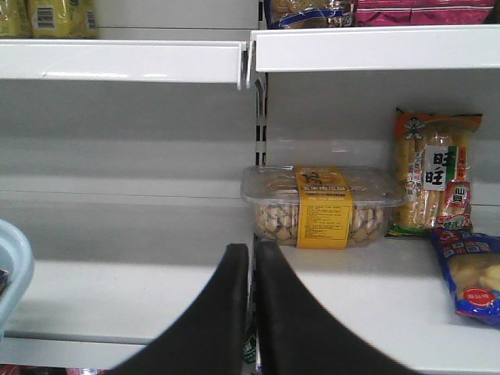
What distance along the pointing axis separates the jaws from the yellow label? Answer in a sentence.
The yellow label lies ahead of the gripper tips, along the gripper axis, by 38.0 cm.

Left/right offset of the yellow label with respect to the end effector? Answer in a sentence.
The side offset from the fingertips to the yellow label works out to 9.9 cm right.

